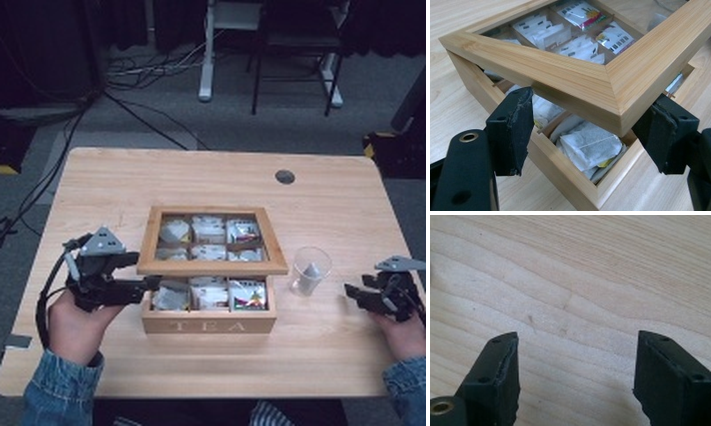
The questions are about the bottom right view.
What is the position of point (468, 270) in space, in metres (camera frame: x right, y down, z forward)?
(-0.051, -0.025, 0.144)

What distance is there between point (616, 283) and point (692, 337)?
0.143 ft

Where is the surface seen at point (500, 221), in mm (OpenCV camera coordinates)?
(-39, -55, 161)

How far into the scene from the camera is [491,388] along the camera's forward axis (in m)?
0.065

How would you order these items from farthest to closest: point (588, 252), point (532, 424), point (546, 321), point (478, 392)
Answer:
point (588, 252) > point (546, 321) > point (532, 424) > point (478, 392)

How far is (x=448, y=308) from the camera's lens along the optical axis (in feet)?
0.436

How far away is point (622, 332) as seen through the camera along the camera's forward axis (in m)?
0.132

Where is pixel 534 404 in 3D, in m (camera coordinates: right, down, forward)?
(-0.015, 0.034, 0.115)

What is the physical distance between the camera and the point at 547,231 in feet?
0.520

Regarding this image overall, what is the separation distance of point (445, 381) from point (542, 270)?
7.0 cm

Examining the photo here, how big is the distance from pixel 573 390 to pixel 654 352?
0.147 feet

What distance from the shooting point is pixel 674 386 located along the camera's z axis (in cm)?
7.4

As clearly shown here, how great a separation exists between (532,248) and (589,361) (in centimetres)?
6.8

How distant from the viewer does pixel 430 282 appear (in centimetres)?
13.9

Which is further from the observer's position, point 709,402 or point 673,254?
point 673,254

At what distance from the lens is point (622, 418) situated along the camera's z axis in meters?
0.114

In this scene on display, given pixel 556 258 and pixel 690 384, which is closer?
pixel 690 384

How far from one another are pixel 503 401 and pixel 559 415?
48 millimetres

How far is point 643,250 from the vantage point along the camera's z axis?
0.156m

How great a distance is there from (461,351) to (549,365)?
0.040m

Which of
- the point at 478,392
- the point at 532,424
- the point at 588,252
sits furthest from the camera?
the point at 588,252

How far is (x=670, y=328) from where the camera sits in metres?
0.134

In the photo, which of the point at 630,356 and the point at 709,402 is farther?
the point at 630,356
